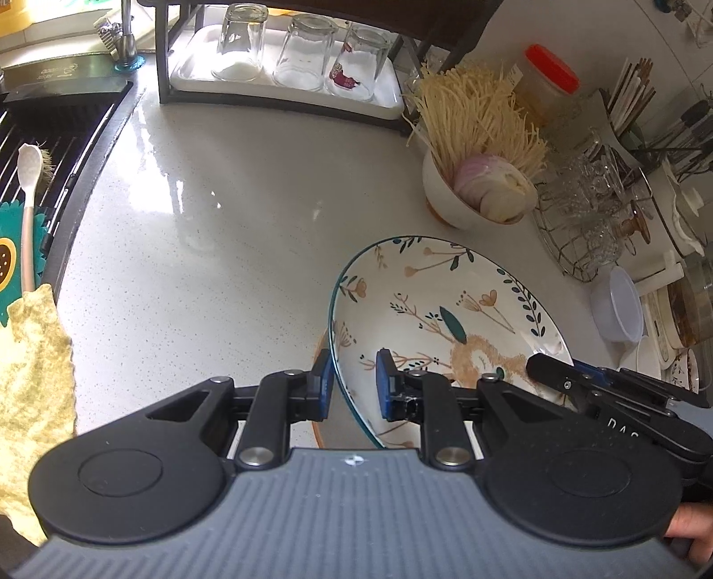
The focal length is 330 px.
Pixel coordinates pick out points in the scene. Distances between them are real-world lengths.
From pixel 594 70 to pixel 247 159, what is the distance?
1.865ft

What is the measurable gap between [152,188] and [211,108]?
11.7cm

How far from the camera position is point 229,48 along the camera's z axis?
302 millimetres

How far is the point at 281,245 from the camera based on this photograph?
0.879 ft

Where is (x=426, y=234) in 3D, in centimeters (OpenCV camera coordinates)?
(7.0, -4.6, 33.0)

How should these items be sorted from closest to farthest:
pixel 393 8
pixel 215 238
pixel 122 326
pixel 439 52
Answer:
1. pixel 122 326
2. pixel 215 238
3. pixel 393 8
4. pixel 439 52

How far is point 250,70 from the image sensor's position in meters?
0.328

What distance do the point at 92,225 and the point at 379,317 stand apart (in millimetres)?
248

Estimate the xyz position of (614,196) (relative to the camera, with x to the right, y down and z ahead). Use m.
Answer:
(0.312, -0.101, 0.306)

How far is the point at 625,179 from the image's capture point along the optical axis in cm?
35.4

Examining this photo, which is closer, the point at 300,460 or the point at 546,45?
the point at 300,460

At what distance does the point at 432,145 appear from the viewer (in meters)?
0.279

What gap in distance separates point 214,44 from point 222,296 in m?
0.343

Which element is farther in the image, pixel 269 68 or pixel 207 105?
pixel 269 68

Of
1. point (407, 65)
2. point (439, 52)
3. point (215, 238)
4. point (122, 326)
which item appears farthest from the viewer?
point (407, 65)

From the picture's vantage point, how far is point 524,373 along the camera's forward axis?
0.688 feet

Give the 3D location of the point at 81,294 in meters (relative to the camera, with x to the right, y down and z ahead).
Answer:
(-0.213, 0.011, 0.194)

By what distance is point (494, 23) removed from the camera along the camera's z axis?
342 millimetres

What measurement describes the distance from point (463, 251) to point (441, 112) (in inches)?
5.07

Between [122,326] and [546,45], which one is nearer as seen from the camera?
[122,326]

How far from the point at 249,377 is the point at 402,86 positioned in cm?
38.7

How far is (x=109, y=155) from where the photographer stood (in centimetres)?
24.0

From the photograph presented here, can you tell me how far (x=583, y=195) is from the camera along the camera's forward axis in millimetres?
330
